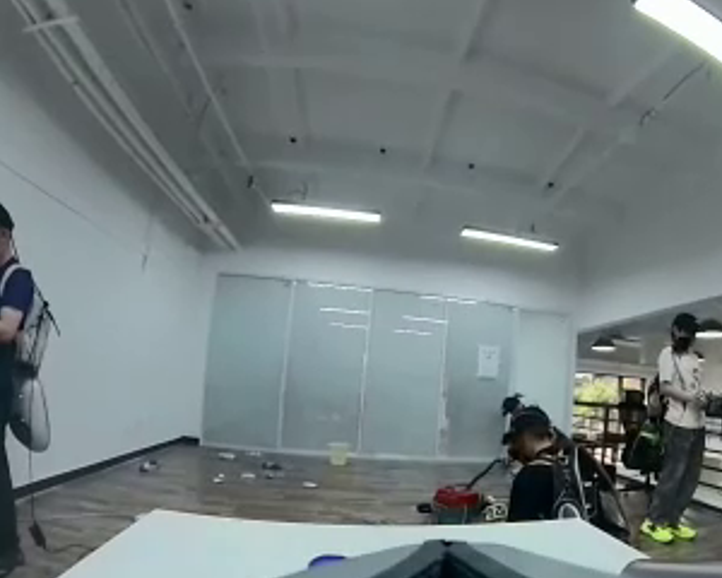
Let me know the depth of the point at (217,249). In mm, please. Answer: About 5237 mm.
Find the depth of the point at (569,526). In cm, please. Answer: About 54.8 cm.
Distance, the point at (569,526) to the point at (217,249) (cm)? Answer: About 538.6 cm.
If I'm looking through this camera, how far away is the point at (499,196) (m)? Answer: About 4.294 m.
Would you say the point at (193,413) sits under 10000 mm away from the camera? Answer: Yes.
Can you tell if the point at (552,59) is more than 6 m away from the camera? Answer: No.
